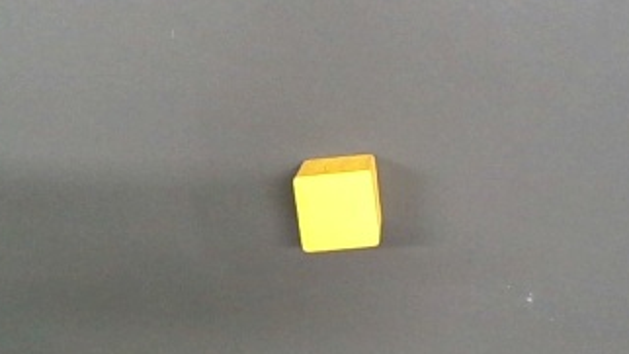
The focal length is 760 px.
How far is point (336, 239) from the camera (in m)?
0.48
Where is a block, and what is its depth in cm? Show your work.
Pixel: (335, 188)
Edges: (333, 157), (342, 248)
Size in the image = sqrt((342 - 333)^2 + (248 - 157)^2) = 91 px
Physical size ≈ 6.3 cm
Depth = focal length * physical size / size in the image = 760 * 6.3 / 91 = 52.6 cm
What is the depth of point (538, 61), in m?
0.51
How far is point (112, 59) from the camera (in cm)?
52.4
